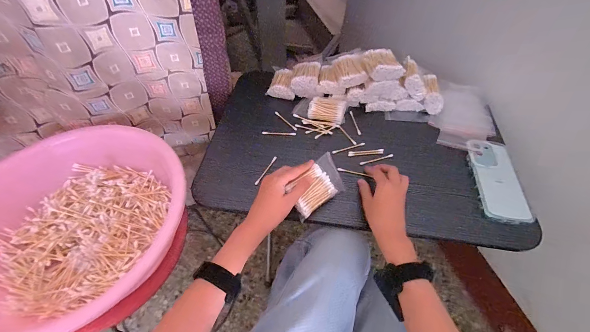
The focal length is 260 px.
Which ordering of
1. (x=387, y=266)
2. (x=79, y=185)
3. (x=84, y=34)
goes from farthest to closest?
(x=79, y=185)
(x=84, y=34)
(x=387, y=266)

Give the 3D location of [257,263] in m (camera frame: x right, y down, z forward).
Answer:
(-0.120, 0.312, 0.829)

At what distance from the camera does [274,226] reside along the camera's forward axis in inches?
14.88

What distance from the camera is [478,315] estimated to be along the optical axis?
0.710 metres

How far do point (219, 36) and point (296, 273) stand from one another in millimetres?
462

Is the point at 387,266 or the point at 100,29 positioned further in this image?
the point at 100,29

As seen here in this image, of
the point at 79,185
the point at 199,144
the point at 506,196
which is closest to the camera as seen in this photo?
the point at 506,196

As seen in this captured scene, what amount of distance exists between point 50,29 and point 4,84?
18.6cm

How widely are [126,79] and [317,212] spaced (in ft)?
1.397

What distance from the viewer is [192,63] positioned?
0.506 m

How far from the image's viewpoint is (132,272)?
1.096 feet

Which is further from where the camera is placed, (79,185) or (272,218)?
(79,185)

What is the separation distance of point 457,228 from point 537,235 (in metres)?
0.111

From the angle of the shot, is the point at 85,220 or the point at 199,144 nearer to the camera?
the point at 85,220

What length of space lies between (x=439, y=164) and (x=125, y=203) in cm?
59.3

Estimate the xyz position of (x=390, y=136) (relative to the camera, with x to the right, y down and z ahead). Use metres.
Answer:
(0.196, -0.062, 0.533)

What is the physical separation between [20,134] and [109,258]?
33.6 cm

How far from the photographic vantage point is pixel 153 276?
436 mm

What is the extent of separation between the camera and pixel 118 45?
1.434 feet

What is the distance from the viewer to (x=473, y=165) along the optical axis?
18.77 inches

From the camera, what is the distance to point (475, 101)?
0.578 metres

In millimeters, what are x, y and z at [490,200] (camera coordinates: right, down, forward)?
(328, 58, 436)

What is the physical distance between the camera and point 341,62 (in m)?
0.544
